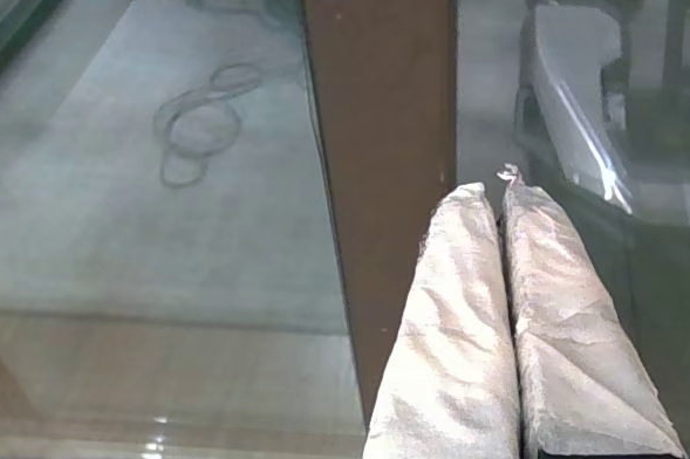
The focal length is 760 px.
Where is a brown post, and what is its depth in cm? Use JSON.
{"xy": [380, 55], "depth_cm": 44.0}
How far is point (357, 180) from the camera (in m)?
0.52
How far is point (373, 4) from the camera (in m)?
0.42
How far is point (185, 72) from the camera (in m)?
0.52
